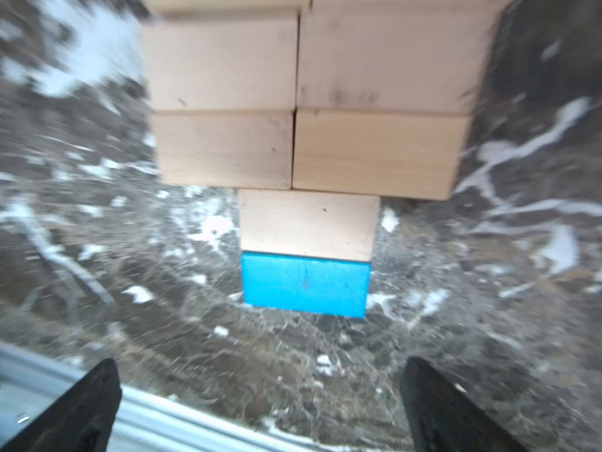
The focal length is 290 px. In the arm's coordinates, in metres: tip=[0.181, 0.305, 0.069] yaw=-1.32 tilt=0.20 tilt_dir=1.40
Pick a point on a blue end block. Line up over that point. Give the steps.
Blue end block: pixel (304, 284)
Spot straight below the gripper: (281, 284)
Gap right in the image ≈ 0.011 m
Gap up in the image ≈ 0.001 m
Image right, in the arm's axes = (cos(yaw), sin(yaw)) = (cos(-1.32), sin(-1.32)) = (0.248, -0.969)
Image up, in the arm's axes = (-sin(yaw), cos(yaw)) = (0.969, 0.248)
Move = gap right * image right + gap up * image up = 0.011 * (0.248, -0.969) + 0.001 * (0.969, 0.248) = (0.004, -0.010) m
New position = tip + move = (0.181, 0.305) + (0.004, -0.010) = (0.185, 0.295) m
Distance to move = sqrt(0.004^2 + (-0.010)^2) = 0.011 m
Lined up before moving (within 0.02 m)? 0.011 < 0.02, so yes
